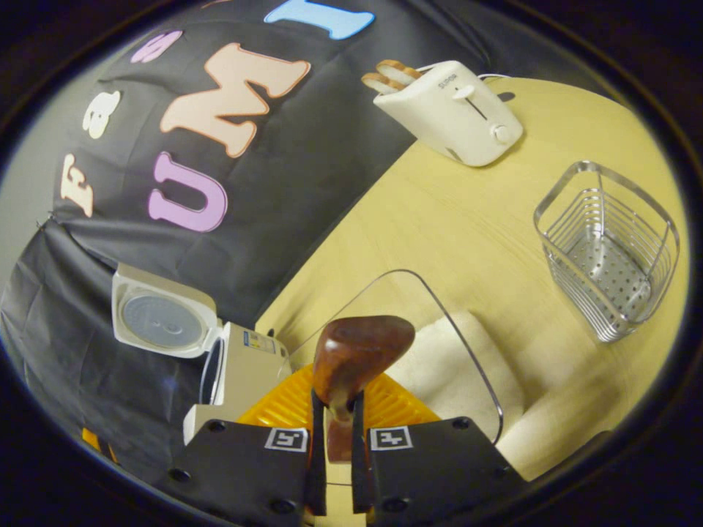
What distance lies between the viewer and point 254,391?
11.24 inches

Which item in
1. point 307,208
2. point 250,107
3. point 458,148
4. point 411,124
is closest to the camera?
point 458,148

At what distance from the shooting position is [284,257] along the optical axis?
831 millimetres

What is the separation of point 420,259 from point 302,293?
377mm

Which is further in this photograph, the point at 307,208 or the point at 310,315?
the point at 307,208

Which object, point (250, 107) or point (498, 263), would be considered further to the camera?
point (250, 107)

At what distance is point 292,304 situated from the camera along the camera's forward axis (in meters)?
0.64

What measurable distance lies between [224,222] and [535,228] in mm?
815

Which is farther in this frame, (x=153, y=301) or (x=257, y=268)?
(x=257, y=268)

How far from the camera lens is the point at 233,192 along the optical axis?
64.7 cm

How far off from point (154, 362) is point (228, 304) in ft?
1.53

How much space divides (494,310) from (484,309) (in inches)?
0.49

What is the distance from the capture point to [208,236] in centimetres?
72.3

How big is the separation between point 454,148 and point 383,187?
0.27 meters

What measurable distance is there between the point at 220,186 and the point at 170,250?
1.197ft

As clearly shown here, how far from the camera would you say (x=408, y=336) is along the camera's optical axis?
0.08m

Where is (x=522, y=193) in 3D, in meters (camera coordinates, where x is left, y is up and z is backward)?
(-0.225, 0.105, -0.238)

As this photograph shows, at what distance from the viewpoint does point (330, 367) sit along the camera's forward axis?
0.08m

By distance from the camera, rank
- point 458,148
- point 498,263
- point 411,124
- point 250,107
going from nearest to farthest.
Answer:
point 498,263 → point 458,148 → point 411,124 → point 250,107

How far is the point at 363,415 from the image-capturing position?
0.260 feet

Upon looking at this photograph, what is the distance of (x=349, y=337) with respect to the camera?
7.5 cm

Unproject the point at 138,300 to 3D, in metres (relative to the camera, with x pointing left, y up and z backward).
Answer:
(0.427, -0.082, -0.326)

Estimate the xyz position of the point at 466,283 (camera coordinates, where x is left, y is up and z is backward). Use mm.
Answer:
(-137, -26, -257)
